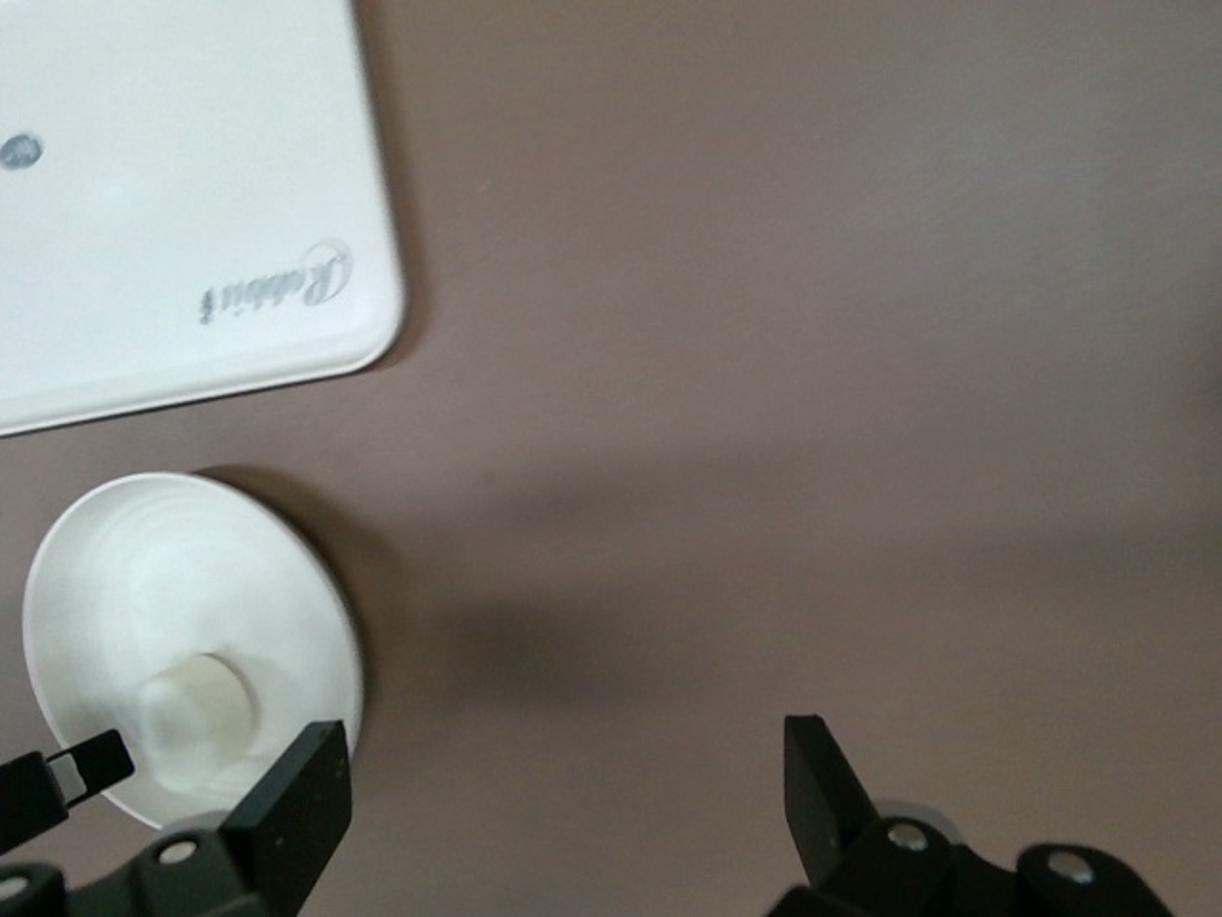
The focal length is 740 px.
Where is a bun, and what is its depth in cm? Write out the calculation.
Pixel: (189, 707)
Edges: (143, 752), (244, 688)
Apparent size = sqrt((244 - 143)^2 + (752 - 688)^2) = 120 px
Real size: about 6.3 cm
Distance from the camera = focal length * real size / apparent size = 740 * 6.3 / 120 = 38.9 cm
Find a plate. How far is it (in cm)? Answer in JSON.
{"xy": [189, 572], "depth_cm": 38.1}
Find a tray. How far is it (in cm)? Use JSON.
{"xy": [170, 190], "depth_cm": 35.2}
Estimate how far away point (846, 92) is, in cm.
28.8
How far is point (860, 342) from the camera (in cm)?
30.2
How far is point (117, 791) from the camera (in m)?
0.394
